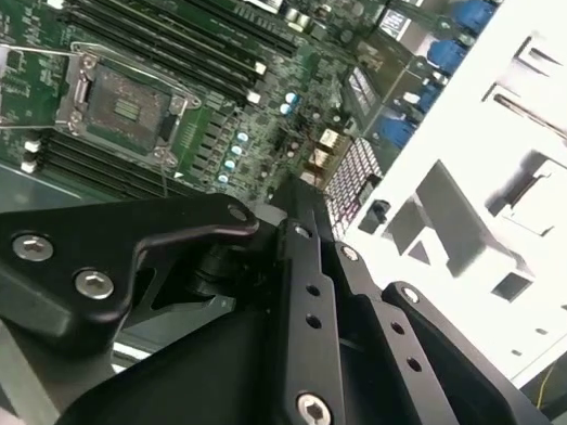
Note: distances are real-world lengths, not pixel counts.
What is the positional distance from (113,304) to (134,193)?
0.33 metres

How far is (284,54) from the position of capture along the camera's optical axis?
0.31 meters

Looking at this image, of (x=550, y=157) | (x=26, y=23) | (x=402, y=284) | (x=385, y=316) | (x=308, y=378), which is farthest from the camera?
(x=550, y=157)

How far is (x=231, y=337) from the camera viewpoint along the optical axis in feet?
0.26

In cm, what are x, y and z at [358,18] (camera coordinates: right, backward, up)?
(5.3, -30.5, 13.6)

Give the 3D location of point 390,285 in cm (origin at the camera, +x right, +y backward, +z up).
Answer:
(3.0, -11.9, -2.0)

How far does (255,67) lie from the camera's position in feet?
1.00

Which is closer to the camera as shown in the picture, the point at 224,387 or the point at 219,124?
the point at 224,387

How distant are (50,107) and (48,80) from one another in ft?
0.07

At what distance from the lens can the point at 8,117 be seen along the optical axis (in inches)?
13.49

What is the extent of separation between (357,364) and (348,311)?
0.062 feet

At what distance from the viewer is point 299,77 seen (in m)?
0.33

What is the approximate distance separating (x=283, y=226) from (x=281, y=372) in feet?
0.19

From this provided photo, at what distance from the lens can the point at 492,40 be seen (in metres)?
0.17

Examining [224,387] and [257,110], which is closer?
[224,387]

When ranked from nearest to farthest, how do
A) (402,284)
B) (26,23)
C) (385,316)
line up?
(385,316) < (402,284) < (26,23)

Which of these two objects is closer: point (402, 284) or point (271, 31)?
point (402, 284)

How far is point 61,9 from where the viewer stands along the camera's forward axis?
28.8 cm

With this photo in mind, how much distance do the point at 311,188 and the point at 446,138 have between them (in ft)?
0.23

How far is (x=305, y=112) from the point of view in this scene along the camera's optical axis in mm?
340

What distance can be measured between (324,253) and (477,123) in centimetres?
28.5

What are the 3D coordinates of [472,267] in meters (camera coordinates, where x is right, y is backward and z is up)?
(0.112, -0.257, -0.033)

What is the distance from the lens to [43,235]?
7.4cm
